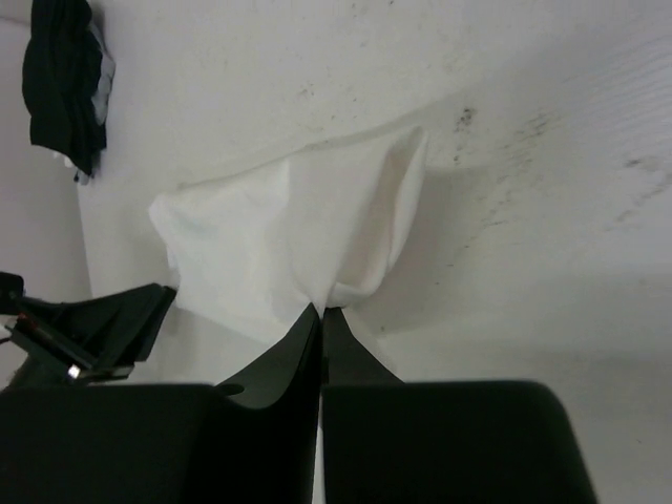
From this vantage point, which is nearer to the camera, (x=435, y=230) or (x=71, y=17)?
(x=435, y=230)

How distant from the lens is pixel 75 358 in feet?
1.147

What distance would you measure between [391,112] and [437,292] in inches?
3.71

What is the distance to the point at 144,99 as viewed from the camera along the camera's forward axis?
45.1cm

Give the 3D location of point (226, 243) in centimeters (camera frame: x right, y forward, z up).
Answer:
(-8.7, 32.3, 1.0)

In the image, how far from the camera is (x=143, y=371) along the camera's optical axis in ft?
1.776

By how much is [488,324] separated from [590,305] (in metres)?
0.043

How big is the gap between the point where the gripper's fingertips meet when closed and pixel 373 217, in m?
0.060

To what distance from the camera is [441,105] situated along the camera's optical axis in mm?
191

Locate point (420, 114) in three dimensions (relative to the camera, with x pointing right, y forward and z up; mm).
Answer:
(40, 200, 68)

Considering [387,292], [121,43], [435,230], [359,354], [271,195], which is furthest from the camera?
[121,43]

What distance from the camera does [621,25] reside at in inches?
5.47

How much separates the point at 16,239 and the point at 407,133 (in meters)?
0.764

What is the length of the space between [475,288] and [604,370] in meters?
0.058

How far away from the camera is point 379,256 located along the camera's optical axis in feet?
0.626

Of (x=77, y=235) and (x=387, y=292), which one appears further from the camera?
(x=77, y=235)

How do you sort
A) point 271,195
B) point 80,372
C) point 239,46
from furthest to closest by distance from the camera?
point 80,372 → point 239,46 → point 271,195

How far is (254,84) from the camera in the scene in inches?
11.66

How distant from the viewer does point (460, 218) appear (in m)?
0.189

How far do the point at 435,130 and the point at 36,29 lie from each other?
0.627 meters

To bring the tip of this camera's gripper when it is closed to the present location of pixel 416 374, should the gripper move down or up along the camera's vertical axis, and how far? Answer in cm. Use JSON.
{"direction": "down", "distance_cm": 4.3}

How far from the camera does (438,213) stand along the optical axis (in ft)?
0.648

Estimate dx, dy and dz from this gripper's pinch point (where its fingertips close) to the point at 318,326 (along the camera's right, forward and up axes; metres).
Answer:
(-0.001, -0.031, -0.001)

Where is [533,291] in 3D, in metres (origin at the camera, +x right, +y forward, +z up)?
(0.080, 0.168, -0.015)

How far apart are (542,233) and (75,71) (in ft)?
1.863

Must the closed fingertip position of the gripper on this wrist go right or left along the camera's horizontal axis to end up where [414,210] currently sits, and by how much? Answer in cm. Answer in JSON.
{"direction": "right", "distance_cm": 4.0}

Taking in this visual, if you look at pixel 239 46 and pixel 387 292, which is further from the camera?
pixel 239 46
